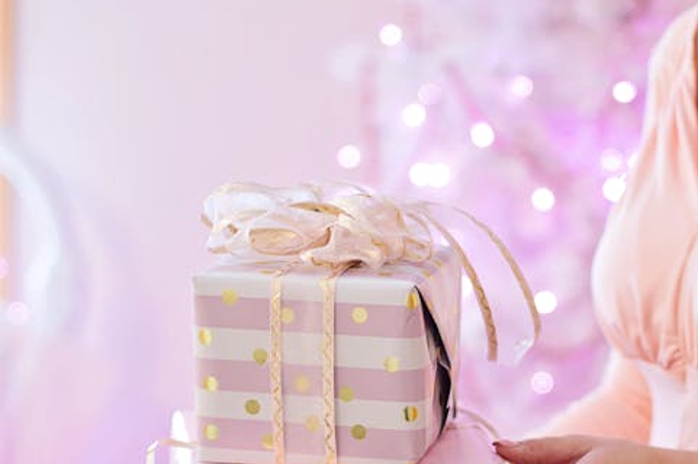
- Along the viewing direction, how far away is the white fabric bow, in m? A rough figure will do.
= 1.6
